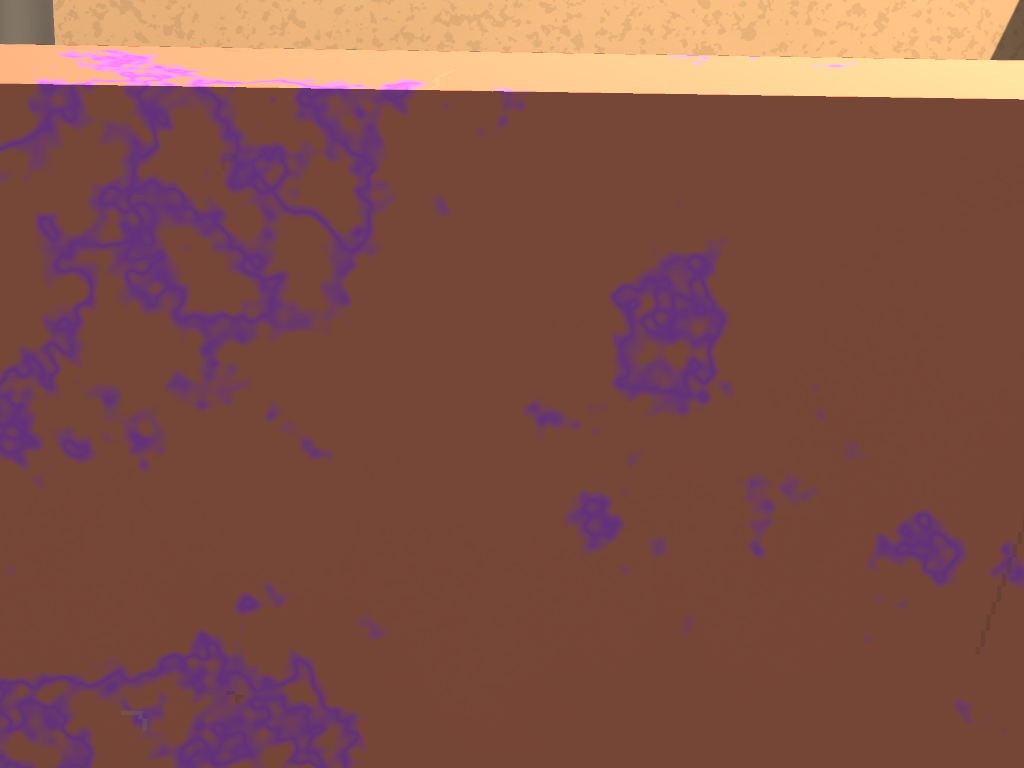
<question>Which is nearer in depth, point 493,681 or point 838,37?</question>
<answer>Point 493,681.</answer>
<question>Quick one: point 440,35 nearer the lens than point 298,291? True or false?</question>
<answer>False.</answer>
<question>Find the distance between point 267,181 and the camera.</question>
<answer>Approx. 41.9 cm.</answer>
<question>In this photo, does point 889,514 lie less than 20 cm from the point the shot was taken from? True or false?</question>
<answer>False.</answer>
<question>How much distance separates the camera from point 540,15?</question>
<answer>Approx. 132.3 cm.</answer>
